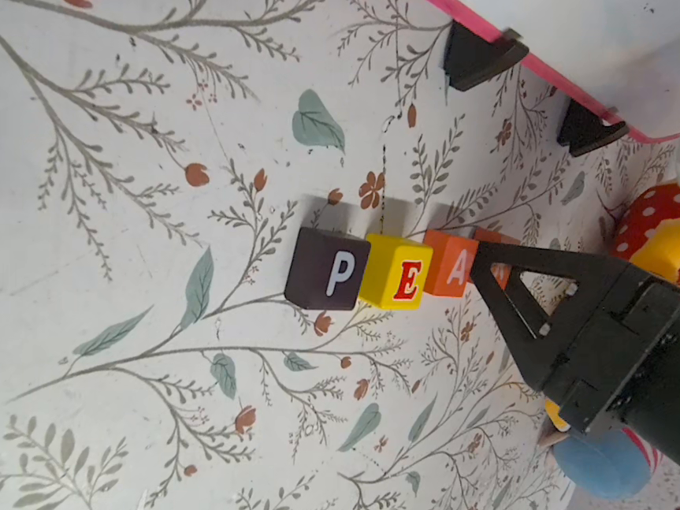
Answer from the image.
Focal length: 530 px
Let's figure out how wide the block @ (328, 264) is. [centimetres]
3.1
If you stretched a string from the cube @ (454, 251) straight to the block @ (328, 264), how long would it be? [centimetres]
8.5
